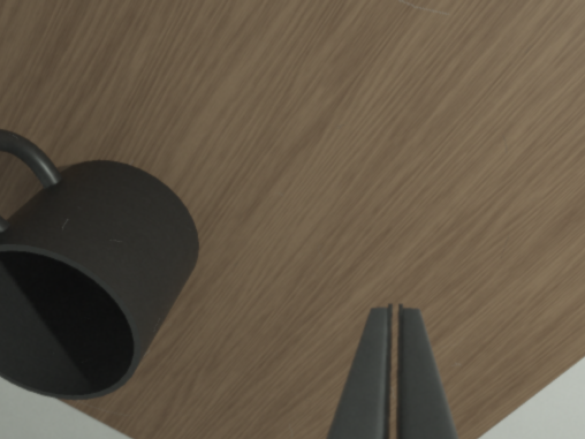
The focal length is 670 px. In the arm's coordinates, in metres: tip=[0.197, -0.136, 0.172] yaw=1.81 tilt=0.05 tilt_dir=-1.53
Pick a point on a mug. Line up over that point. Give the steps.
Mug: pixel (51, 300)
Where the gripper would land: (421, 54)
Error right in the picture ≈ -0.190 m
Error up in the picture ≈ -0.124 m
Picture right, in the arm's axes = (cos(yaw), sin(yaw)) = (cos(1.81), sin(1.81)) = (-0.237, 0.972)
Picture up, in the arm's axes = (-sin(yaw), cos(yaw)) = (-0.972, -0.237)
Move = error right × picture right + error up × picture up = -0.190 × (-0.237, 0.972) + (-0.124) × (-0.972, -0.237) = (0.166, -0.155) m
Goal = tip + move = (0.197, -0.136) + (0.166, -0.155) = (0.363, -0.291) m
Length of the move = √(0.166² + (-0.155)²) = 0.227 m
Lined up before moving (within 0.02 m)? 0.227 ≥ 0.02, so no
